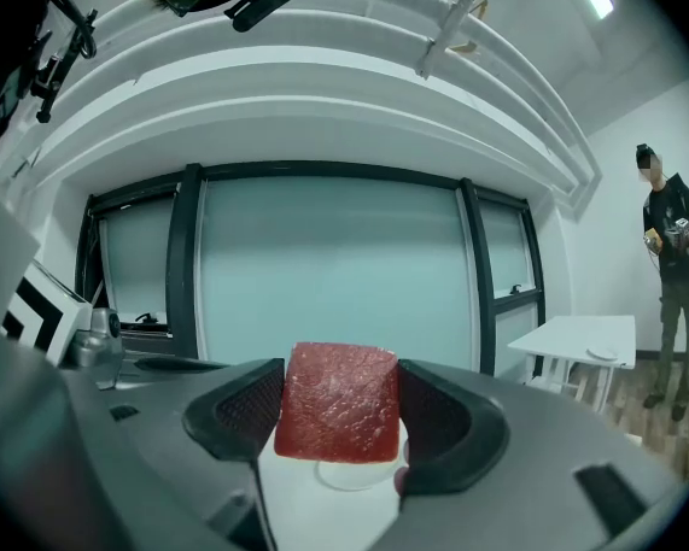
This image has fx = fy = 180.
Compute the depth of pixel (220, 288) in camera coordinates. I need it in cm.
76.0 centimetres
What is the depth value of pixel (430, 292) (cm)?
99.9 centimetres
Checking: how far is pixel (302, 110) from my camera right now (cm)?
56.7 centimetres
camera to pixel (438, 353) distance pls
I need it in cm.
98.4 centimetres
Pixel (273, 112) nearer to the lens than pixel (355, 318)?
yes
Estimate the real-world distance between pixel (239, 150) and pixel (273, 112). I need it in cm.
26.1 centimetres
